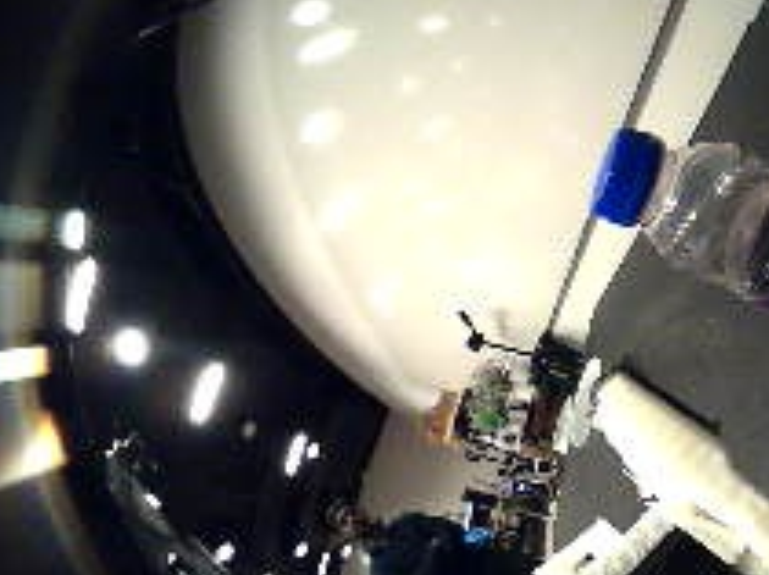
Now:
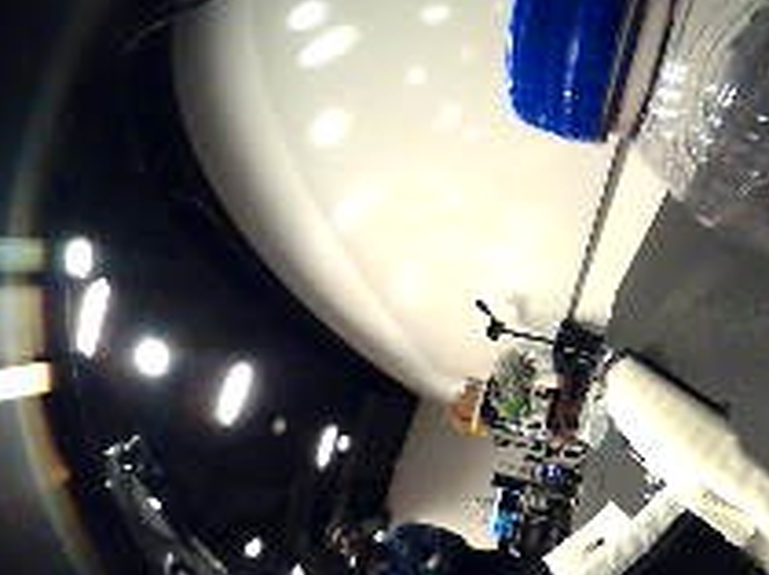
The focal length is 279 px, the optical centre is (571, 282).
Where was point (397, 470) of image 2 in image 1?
[365, 481]
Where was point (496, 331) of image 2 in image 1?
[476, 342]
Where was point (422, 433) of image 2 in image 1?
[392, 444]
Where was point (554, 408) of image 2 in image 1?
[529, 422]
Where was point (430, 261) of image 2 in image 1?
[414, 271]
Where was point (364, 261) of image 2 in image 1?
[346, 267]
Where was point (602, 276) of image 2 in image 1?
[582, 294]
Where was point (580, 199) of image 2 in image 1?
[565, 221]
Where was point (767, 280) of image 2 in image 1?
[723, 300]
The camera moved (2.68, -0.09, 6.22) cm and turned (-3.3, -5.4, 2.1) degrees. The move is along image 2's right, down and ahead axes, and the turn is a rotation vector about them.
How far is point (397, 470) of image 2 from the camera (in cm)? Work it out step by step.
In image 1: (365, 481)
Lens distortion: too large to triangulate
Estimated depth ≈ 495.0 cm
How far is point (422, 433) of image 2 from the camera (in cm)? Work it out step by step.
In image 1: (392, 444)
Lens distortion: too large to triangulate
Estimated depth ≈ 568.0 cm
